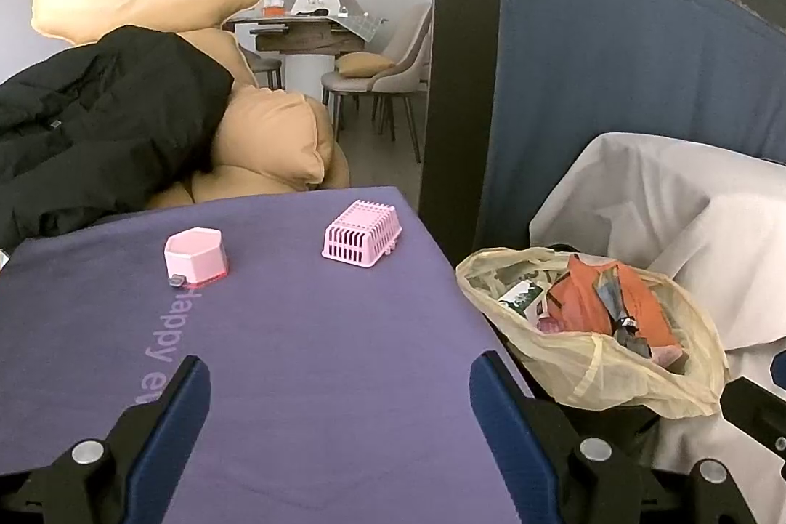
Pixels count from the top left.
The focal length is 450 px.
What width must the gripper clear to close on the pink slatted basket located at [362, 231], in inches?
A grasp on the pink slatted basket located at [362, 231] requires a jaw opening of about 3 in.
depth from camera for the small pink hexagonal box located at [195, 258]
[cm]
The camera sees the small pink hexagonal box located at [195, 258] at a depth of 41 cm.
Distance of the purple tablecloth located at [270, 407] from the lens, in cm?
The camera is separated from the purple tablecloth located at [270, 407] by 29 cm.
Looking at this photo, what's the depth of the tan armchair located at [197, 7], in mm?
The estimated depth of the tan armchair located at [197, 7] from the camera is 993 mm.
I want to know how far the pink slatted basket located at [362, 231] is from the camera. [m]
Measured from the camera, the pink slatted basket located at [362, 231] is 0.43 m away.
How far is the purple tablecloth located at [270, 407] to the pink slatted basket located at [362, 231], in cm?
The distance separating the purple tablecloth located at [270, 407] and the pink slatted basket located at [362, 231] is roughly 21 cm.
